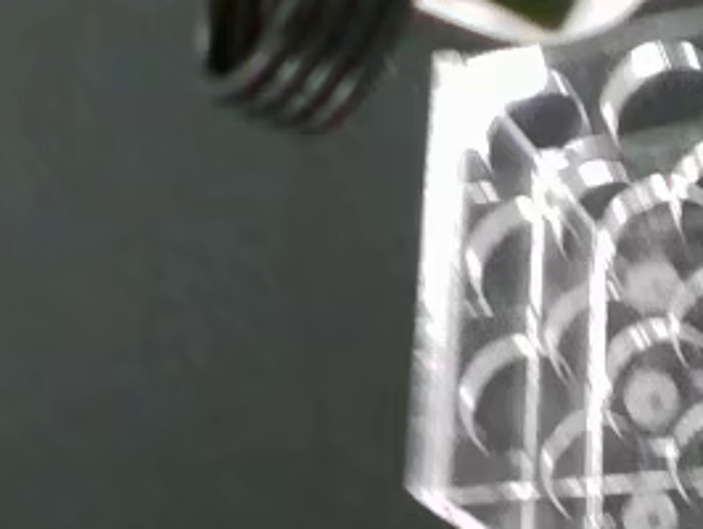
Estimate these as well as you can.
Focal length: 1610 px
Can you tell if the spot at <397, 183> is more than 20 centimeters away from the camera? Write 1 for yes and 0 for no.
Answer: 1
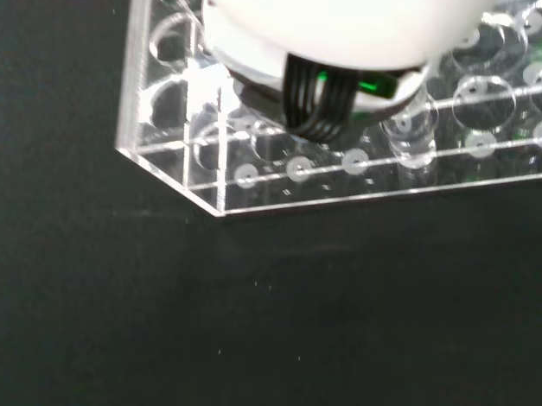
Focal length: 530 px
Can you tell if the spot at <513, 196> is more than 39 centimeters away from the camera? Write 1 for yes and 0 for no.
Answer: 0
